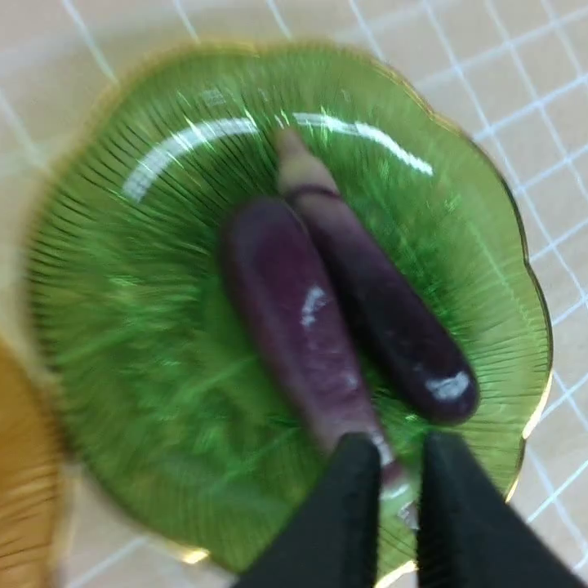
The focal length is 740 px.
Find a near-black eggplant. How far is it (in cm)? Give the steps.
Pixel: (392, 303)
Edges: (277, 153), (465, 421)
Size in pixels = sqrt((465 - 277)**2 + (421 - 153)**2) = 327 px
Real size ~ 15.2 cm
Depth = focal length * real size / size in pixels = 740 * 15.2 / 327 = 34.4 cm
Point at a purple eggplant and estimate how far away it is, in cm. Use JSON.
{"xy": [302, 327], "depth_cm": 30.7}
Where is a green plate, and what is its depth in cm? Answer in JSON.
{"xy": [147, 474], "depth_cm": 29.7}
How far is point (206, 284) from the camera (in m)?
0.338
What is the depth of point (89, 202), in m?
0.297
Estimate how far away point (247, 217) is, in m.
0.308
